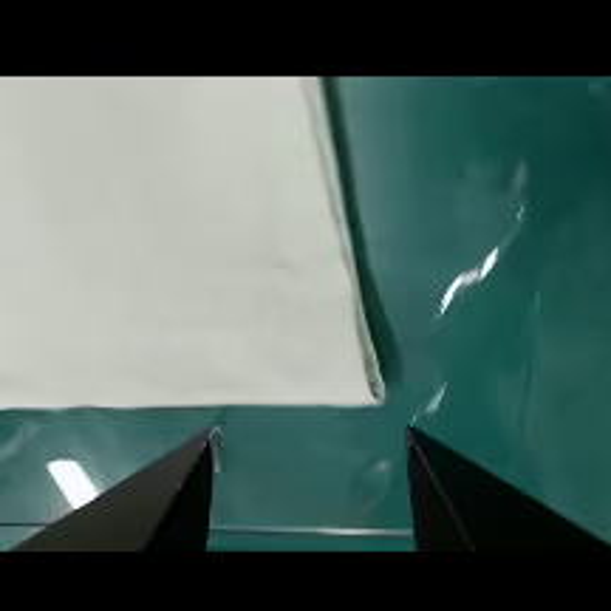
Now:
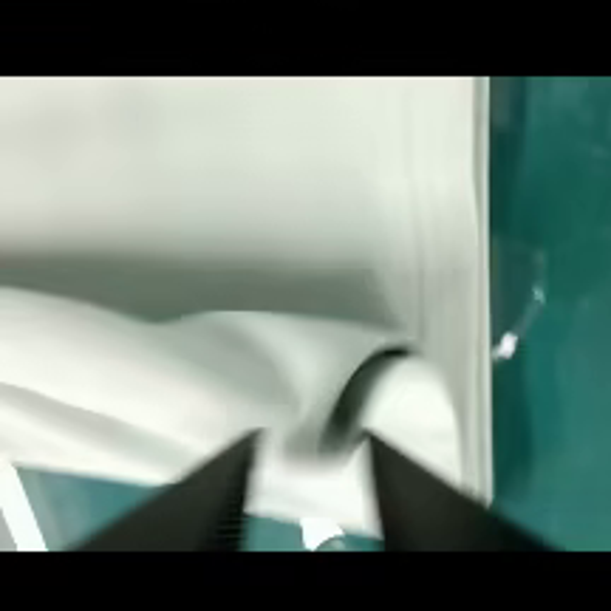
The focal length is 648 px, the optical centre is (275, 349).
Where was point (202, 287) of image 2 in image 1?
out of view
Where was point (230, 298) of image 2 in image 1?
out of view
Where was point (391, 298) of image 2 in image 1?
out of view
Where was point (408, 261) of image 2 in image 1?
out of view
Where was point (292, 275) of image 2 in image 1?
out of view
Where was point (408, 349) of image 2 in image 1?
out of view
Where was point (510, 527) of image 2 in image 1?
on the gripper
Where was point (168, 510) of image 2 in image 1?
on the gripper
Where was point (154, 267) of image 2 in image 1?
out of view
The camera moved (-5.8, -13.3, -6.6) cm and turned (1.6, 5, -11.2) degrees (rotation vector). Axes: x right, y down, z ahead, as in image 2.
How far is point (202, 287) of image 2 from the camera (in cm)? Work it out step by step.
Match in image 1: out of view, so can't triangulate
Depth by eye: about 27.4 cm
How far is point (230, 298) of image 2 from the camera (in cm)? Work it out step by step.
Match in image 1: out of view, so can't triangulate
Depth by eye: about 27.1 cm
